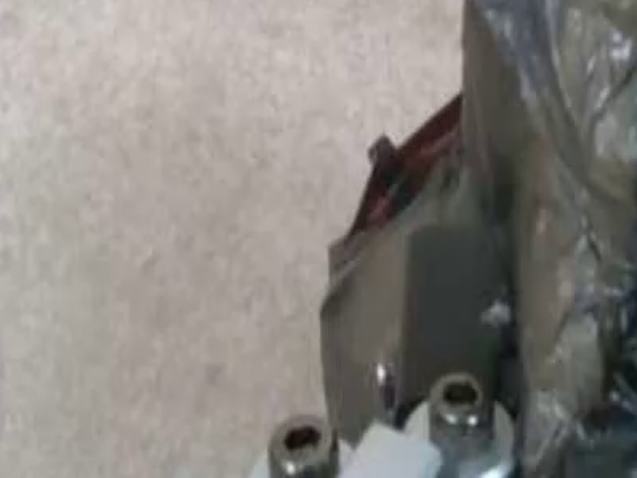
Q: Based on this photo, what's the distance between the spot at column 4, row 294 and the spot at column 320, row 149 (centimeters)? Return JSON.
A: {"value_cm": 18.7}
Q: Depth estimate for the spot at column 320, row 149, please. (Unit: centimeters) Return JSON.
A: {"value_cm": 49.3}
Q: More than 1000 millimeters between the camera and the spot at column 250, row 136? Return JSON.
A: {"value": false}
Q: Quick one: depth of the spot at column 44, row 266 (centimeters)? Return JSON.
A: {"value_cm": 44.1}
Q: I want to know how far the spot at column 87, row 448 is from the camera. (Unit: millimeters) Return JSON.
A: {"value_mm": 418}
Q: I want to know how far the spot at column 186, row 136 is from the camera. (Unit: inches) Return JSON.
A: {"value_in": 18.8}
